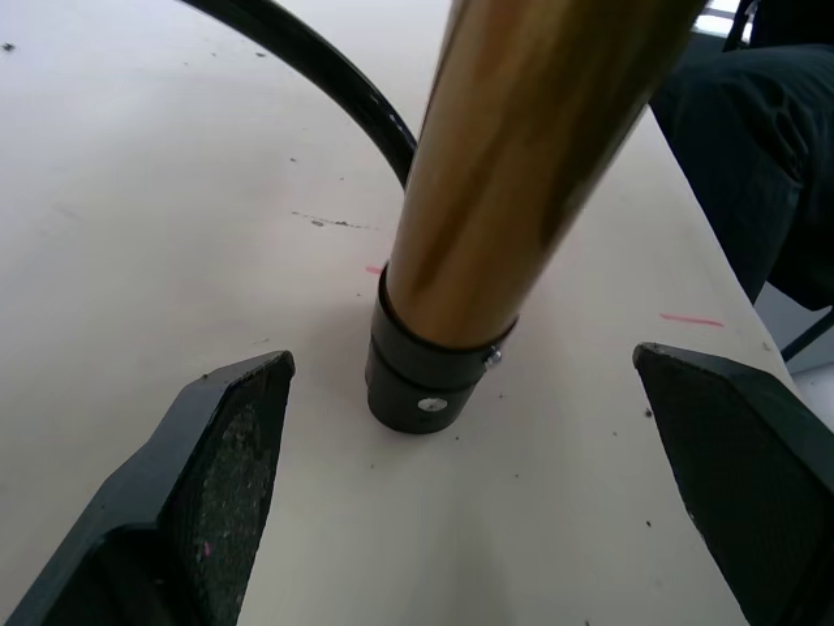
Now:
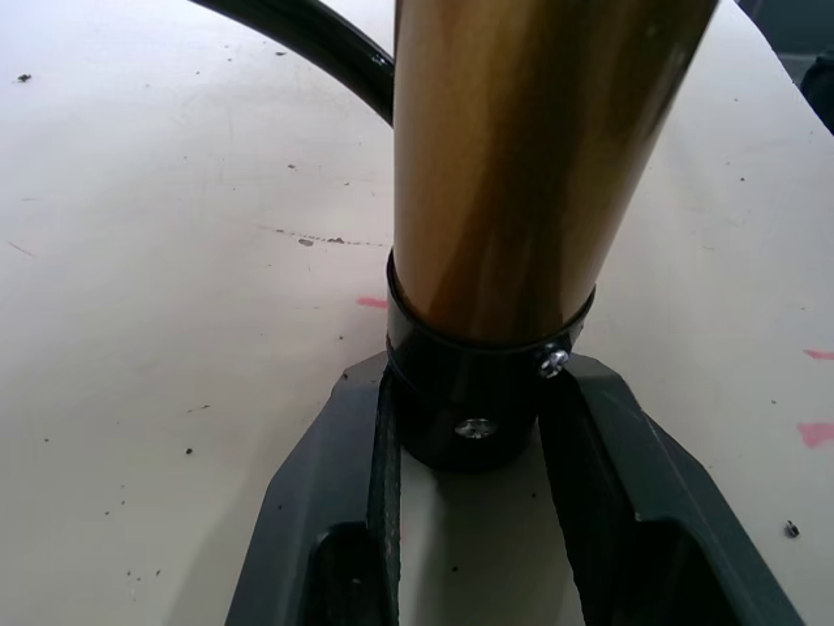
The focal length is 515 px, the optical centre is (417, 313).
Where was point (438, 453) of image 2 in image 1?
on the gripper
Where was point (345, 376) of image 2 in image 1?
on the gripper
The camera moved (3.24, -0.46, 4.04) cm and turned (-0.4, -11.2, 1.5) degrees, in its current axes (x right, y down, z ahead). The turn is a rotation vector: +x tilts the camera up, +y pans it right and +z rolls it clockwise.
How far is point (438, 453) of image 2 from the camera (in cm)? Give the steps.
In image 1: it moves with the camera, so can't triangulate
Estimated depth ≈ 8.7 cm
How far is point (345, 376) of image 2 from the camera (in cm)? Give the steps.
In image 1: it moves with the camera, so can't triangulate
Estimated depth ≈ 8.1 cm
